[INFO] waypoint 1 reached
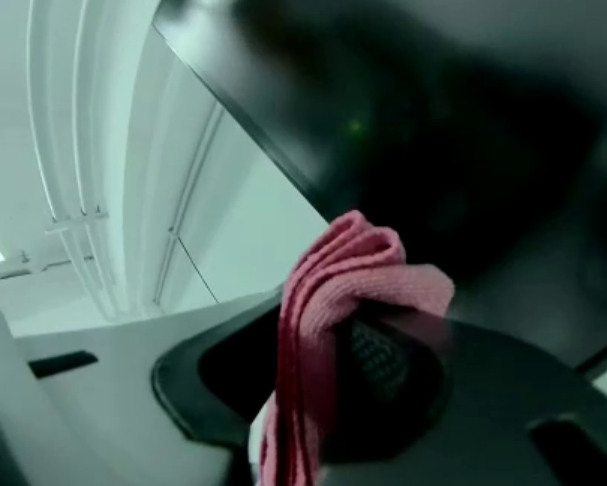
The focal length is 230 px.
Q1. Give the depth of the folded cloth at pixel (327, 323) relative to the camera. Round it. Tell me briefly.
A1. 9 centimetres.

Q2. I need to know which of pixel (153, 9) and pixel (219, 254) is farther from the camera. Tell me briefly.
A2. Probably pixel (219, 254).

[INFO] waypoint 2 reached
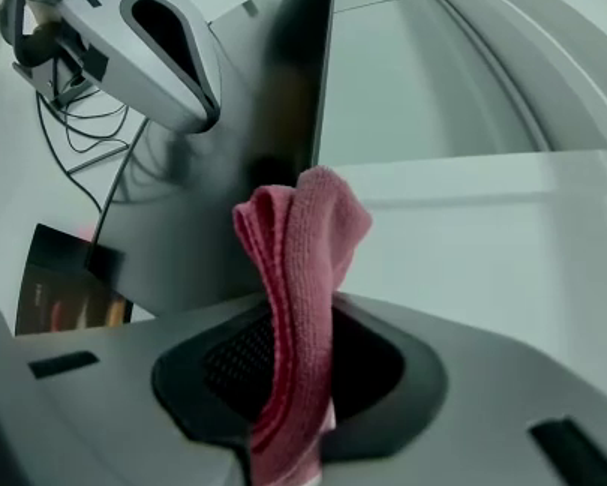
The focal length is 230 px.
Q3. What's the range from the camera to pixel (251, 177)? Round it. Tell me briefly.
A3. It's 16 centimetres away.

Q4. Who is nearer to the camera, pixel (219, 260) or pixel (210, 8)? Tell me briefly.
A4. That would be pixel (219, 260).

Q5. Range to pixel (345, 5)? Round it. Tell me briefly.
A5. About 118 centimetres from the camera.

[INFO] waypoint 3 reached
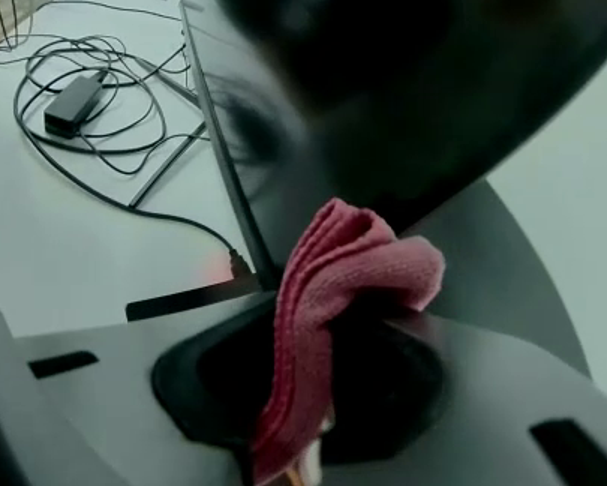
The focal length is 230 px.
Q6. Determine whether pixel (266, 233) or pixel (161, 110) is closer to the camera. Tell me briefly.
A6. Pixel (266, 233) is nearer the lens.

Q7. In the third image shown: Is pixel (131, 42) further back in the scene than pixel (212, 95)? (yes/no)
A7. Yes

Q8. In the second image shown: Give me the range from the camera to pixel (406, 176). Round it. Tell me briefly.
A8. About 43 centimetres from the camera.

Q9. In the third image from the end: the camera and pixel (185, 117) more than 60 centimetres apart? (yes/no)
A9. Yes

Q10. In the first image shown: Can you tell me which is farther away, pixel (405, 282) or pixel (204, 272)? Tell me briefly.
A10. I think pixel (204, 272).

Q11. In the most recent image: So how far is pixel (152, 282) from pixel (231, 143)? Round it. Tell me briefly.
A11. I get 16 centimetres.

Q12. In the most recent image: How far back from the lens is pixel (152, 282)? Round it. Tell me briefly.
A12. Approximately 20 centimetres.

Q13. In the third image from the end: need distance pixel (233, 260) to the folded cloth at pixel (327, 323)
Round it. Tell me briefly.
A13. Somewhere around 117 centimetres.

